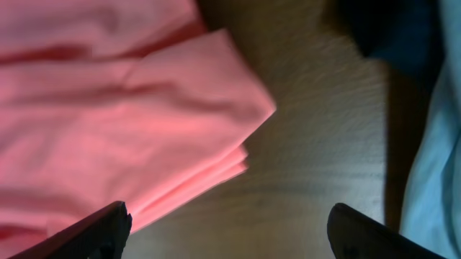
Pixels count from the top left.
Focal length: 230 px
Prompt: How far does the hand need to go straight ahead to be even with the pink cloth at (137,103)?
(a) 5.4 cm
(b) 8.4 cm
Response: b

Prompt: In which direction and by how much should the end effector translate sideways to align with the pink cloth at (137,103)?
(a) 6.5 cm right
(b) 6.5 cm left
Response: b

